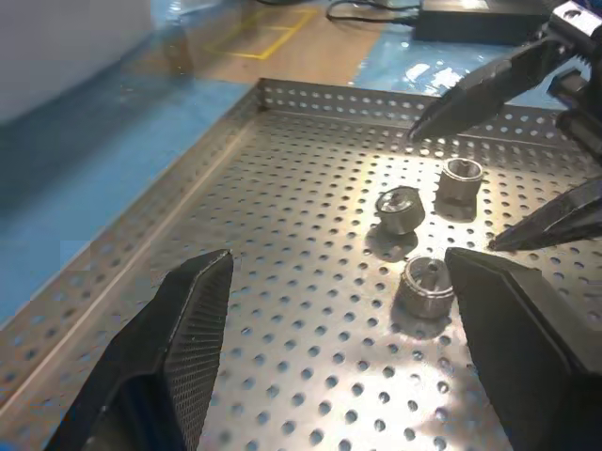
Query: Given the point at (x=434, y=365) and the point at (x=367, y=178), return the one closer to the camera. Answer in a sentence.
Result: Of the two, the point at (x=434, y=365) and the point at (x=367, y=178), the one nearest the camera is the point at (x=434, y=365).
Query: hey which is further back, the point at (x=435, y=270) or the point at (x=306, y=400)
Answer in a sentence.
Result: Between the point at (x=435, y=270) and the point at (x=306, y=400), the greater distance from the camera belongs to the point at (x=435, y=270).
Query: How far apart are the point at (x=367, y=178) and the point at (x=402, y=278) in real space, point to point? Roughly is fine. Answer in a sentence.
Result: A straight line from the point at (x=367, y=178) to the point at (x=402, y=278) would be 13 cm long.
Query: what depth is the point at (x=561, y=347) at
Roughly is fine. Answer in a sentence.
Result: Looking through the camera, the point at (x=561, y=347) is about 6 cm away.
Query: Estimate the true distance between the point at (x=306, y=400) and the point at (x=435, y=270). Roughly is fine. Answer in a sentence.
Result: Between the point at (x=306, y=400) and the point at (x=435, y=270), the distance is 12 cm.
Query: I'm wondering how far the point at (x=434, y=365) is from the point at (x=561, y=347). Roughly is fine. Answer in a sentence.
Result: Taking depth into account, the point at (x=561, y=347) and the point at (x=434, y=365) are 16 cm apart.
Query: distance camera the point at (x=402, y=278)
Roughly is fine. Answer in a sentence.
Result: The distance between the lens and the point at (x=402, y=278) is 24 cm.
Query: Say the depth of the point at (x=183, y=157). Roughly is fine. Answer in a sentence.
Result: The depth of the point at (x=183, y=157) is 34 cm.
